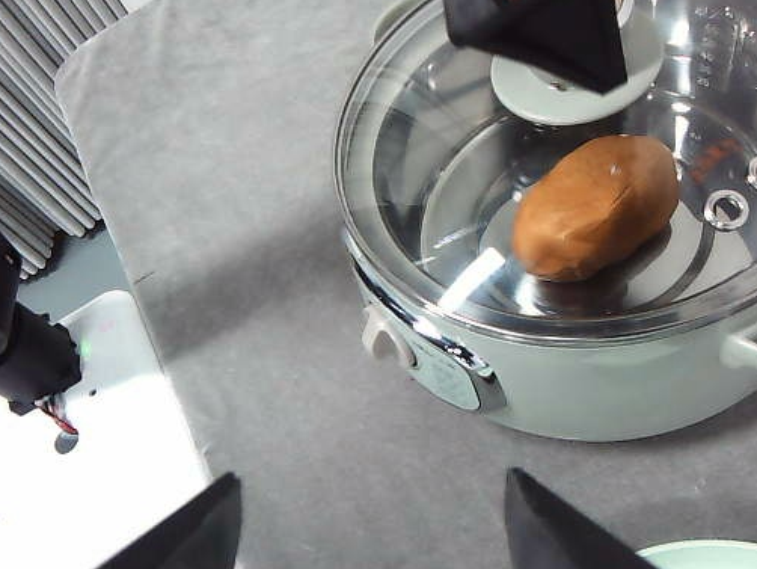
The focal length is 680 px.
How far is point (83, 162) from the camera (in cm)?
62.0
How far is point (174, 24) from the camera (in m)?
0.673
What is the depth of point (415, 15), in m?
0.375
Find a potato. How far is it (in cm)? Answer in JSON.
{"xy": [606, 199], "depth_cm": 33.1}
